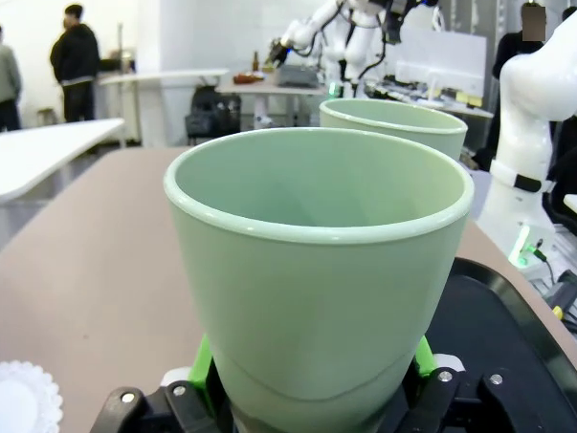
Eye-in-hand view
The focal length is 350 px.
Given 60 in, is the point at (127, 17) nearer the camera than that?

no

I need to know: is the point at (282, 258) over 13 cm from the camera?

no

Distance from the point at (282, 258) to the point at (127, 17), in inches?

It comes to 192.9 in.

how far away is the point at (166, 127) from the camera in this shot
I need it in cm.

It's about 342.0 cm away.

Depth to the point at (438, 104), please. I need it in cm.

The depth is 180.1 cm.

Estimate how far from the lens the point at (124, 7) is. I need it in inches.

Around 141.9 in.

